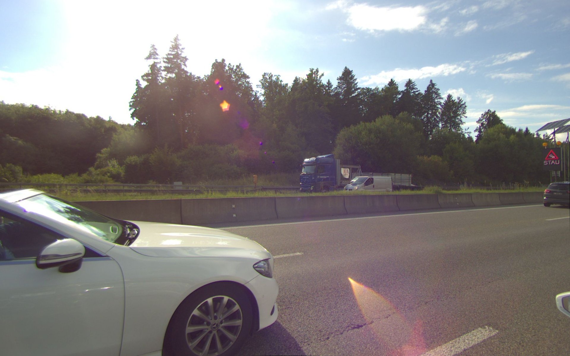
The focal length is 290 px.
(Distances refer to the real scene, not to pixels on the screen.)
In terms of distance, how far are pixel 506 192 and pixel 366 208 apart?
14223 millimetres

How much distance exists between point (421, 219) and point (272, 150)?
4003 centimetres

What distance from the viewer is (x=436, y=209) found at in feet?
47.4

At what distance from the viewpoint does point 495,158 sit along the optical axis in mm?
63861

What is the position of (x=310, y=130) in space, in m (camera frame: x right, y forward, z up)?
(6.27, 77.50, 12.58)

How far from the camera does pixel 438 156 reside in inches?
2278

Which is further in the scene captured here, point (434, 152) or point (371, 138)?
point (434, 152)

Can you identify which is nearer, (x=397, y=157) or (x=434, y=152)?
(x=397, y=157)

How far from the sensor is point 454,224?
975 cm

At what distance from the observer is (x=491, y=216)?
1190 centimetres

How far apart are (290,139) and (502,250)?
58.8m

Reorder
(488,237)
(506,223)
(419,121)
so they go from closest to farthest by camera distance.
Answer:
(488,237) → (506,223) → (419,121)

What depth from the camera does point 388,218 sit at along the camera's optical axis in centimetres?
1125

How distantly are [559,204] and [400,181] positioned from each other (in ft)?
35.8

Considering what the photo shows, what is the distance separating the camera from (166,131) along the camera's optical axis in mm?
79846

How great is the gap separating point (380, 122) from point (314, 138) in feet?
92.7

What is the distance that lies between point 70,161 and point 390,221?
94.0 meters

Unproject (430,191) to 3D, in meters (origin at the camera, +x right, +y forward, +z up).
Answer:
(8.09, 16.56, -0.63)

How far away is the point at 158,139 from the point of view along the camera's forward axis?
78.1m

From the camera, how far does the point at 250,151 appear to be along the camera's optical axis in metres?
47.3

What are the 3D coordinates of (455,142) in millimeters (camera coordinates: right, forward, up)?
(36873, 64017, 7948)

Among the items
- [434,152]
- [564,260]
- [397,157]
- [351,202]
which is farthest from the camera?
[434,152]

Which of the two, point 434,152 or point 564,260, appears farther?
point 434,152
